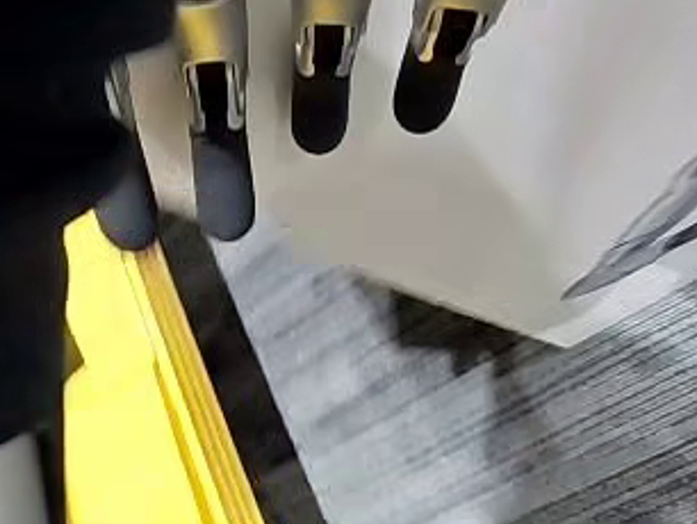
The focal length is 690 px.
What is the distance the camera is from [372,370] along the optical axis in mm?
650

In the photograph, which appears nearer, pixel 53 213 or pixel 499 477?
pixel 53 213

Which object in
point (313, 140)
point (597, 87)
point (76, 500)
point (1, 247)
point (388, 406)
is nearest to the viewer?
point (1, 247)

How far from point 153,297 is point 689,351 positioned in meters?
0.413

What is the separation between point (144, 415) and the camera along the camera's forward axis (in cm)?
49.1

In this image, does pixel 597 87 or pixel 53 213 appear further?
pixel 597 87

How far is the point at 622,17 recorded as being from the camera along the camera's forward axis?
0.659 feet

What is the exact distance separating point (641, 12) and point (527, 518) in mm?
502

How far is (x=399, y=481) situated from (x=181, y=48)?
561 mm

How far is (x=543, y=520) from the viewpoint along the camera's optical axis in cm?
57.5

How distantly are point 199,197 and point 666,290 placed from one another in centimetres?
48.8

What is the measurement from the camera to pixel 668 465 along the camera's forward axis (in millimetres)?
545

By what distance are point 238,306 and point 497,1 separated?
2.100ft

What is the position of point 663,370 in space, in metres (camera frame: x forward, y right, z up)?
(0.553, 0.240, -0.084)

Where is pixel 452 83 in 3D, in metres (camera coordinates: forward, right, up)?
(0.132, 0.019, 0.034)

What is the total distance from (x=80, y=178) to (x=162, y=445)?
45.8 cm

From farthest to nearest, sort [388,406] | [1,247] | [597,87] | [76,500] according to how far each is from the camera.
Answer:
[388,406]
[76,500]
[597,87]
[1,247]

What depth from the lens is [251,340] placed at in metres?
0.719

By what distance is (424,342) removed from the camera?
631 mm

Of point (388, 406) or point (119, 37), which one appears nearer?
point (119, 37)

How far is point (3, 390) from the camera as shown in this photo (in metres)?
0.061

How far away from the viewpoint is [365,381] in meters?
0.653

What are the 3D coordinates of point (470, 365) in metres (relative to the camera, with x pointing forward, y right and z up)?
(0.611, 0.105, -0.092)
